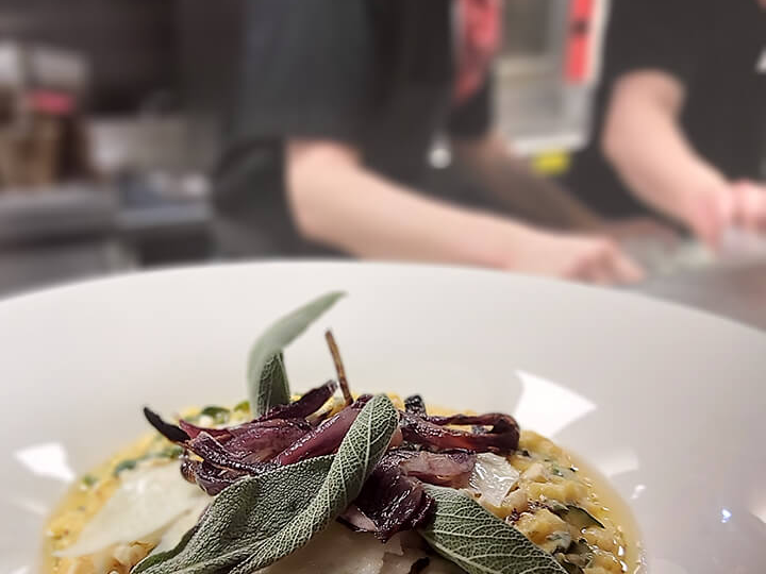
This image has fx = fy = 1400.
I want to know how far the shaved parmesan at x=138, y=509 is from the camera. Report lengths in millimetres. Answer: 317
The fried sage leaf at x=269, y=513 is how far from the camera in millimetres? Answer: 290
